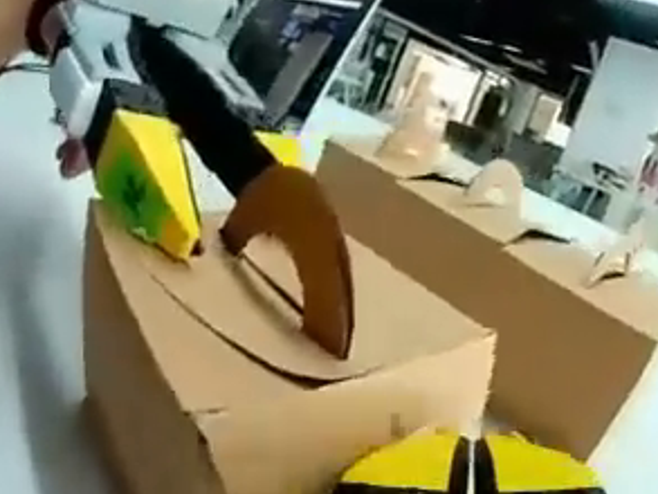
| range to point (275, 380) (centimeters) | 9 |
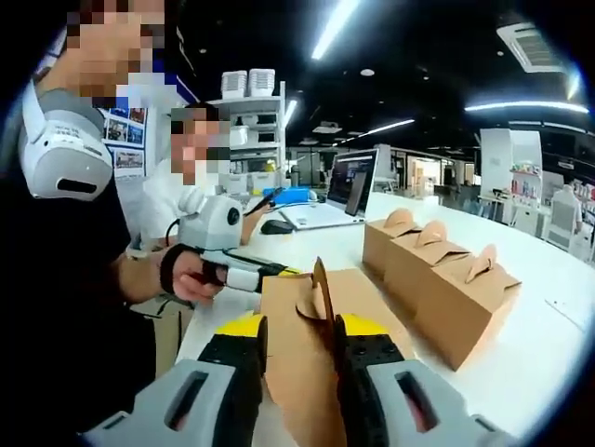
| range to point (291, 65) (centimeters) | 234 |
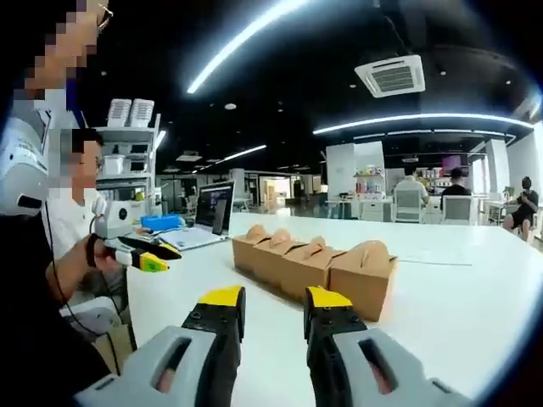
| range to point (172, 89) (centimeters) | 212 |
